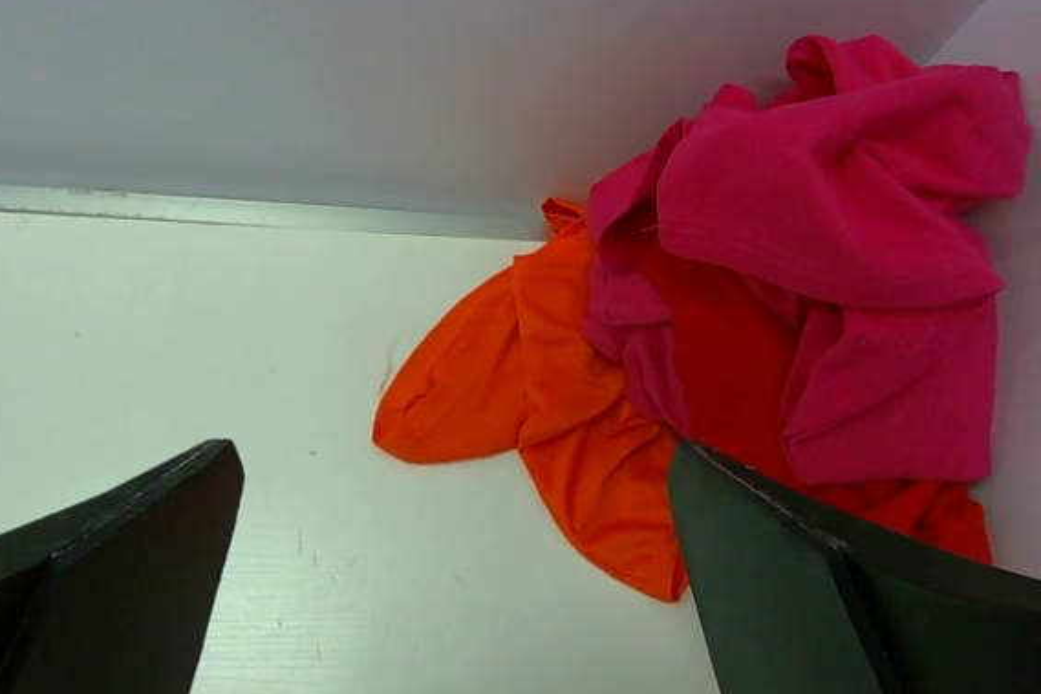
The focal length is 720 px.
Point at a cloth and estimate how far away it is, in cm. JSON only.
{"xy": [831, 193], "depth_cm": 29.2}
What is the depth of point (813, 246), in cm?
30.0
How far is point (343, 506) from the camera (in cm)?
45.0
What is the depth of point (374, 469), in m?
0.460
